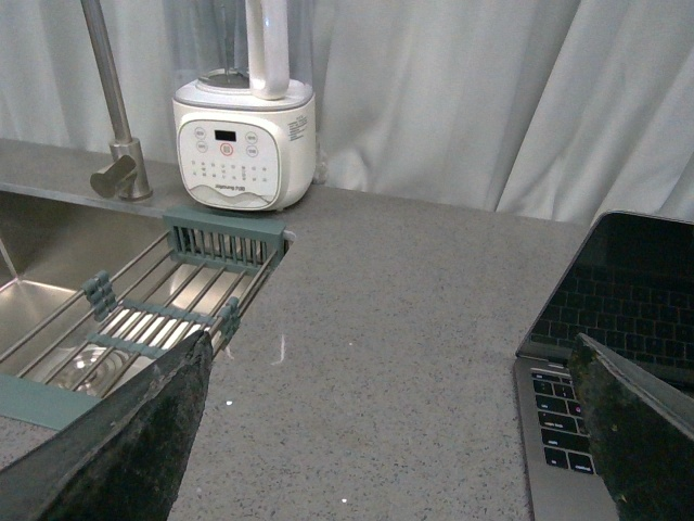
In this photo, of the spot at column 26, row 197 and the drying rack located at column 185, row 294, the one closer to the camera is the drying rack located at column 185, row 294.
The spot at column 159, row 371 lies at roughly 8 centimetres from the camera.
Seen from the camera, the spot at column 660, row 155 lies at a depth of 64 centimetres.
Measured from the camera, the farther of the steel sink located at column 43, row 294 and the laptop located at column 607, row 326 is the steel sink.
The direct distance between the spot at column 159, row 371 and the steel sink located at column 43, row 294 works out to 84 centimetres.
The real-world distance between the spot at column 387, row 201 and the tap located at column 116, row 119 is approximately 45 centimetres.
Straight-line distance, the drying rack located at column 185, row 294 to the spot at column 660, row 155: 73 centimetres.
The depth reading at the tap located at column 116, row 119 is 64 centimetres.
